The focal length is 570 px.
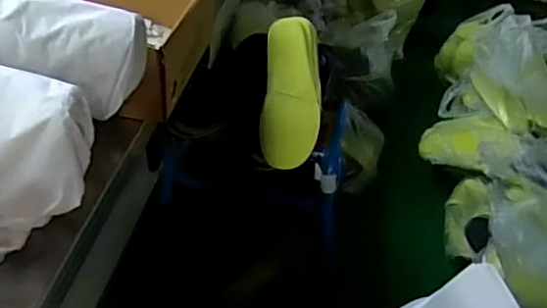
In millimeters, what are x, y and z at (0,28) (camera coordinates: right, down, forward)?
(-219, -100, 458)

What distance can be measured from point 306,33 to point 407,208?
29.80 inches

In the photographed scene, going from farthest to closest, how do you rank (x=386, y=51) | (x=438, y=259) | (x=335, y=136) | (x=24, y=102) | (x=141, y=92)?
(x=386, y=51) > (x=438, y=259) > (x=335, y=136) > (x=141, y=92) > (x=24, y=102)

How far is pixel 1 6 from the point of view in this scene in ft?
1.522

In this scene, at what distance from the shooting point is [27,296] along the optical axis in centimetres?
47.1

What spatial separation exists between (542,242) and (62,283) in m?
0.913

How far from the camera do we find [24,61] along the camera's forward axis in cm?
47.3

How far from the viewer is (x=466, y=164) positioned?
149.5 centimetres

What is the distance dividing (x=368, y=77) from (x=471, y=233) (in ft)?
1.944

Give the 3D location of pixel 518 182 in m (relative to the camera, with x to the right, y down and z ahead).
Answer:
(0.539, 0.064, 1.259)

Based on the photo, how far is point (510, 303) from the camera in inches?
32.36

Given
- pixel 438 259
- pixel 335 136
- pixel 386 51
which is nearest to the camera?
pixel 335 136

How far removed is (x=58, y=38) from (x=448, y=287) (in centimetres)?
63.4

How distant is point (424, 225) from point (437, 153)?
197 millimetres

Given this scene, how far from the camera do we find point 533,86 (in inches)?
59.64

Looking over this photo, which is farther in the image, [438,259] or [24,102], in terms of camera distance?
[438,259]

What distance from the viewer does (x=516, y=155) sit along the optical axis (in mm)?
1245

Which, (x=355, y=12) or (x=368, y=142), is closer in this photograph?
(x=368, y=142)

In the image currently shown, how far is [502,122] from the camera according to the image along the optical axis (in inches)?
61.82

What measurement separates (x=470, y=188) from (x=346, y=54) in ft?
1.763

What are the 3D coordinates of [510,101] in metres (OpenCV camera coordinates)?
(0.639, -0.142, 1.542)

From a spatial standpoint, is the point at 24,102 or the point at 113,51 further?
the point at 113,51

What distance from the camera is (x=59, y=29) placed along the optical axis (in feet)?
1.528
